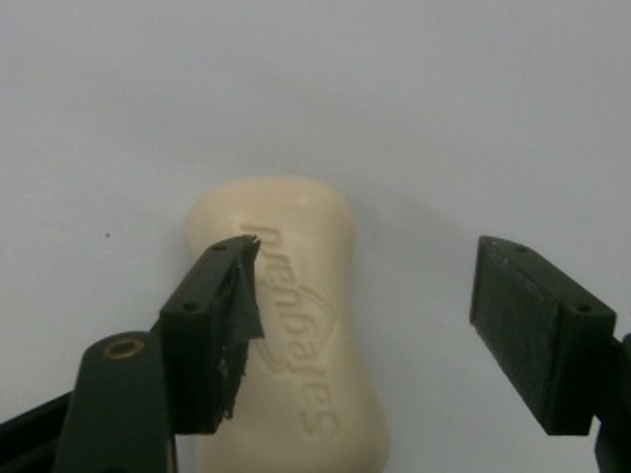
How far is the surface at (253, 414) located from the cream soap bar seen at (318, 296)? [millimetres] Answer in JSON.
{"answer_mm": 28}
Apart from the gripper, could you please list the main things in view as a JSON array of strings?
["cream soap bar", "white surface"]
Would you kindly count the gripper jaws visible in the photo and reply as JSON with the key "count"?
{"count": 2}
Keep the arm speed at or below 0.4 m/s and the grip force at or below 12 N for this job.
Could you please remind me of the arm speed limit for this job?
0.4 m/s
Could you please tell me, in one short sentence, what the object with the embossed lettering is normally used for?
It is normally used for washing hands and skin.
